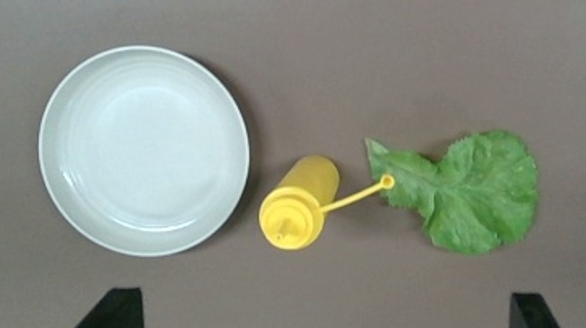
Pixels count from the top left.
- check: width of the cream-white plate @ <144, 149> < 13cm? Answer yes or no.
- No
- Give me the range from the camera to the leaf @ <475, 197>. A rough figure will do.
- Approx. 58cm
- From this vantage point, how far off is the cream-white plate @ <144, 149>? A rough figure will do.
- Approx. 60cm
